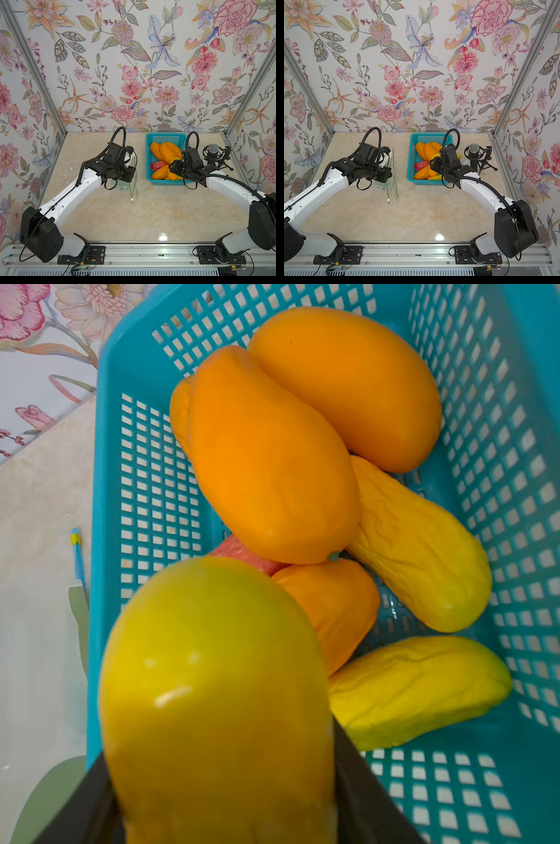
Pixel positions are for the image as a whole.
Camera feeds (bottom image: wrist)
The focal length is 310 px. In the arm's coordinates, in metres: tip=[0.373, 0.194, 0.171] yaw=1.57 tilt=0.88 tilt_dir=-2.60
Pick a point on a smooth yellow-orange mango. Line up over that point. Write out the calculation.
Smooth yellow-orange mango: pixel (213, 697)
Spot straight below the gripper: (338, 688)
Gap right in the picture: about 0.018 m, after correcting for the viewing angle (in raw pixels, the point is left of the landing spot)
Gap up in the picture: about 0.015 m, after correcting for the viewing angle (in raw pixels, the point is below the landing spot)
Picture right, in the arm's axes = (cos(yaw), sin(yaw)) = (cos(1.57), sin(1.57)) = (0.001, 1.000)
Picture up, in the arm's axes = (-sin(yaw), cos(yaw)) = (-1.000, 0.001)
Move = gap right * picture right + gap up * picture up = 0.018 * (0.001, 1.000) + 0.015 * (-1.000, 0.001) = (-0.015, 0.018) m
Goal = tip + move = (0.373, 0.194) + (-0.015, 0.018) = (0.358, 0.212) m
Length of the move = sqrt((-0.015)^2 + 0.018^2) = 0.023 m
Lined up before the move (within 0.02 m)? 0.023 >= 0.02, so no
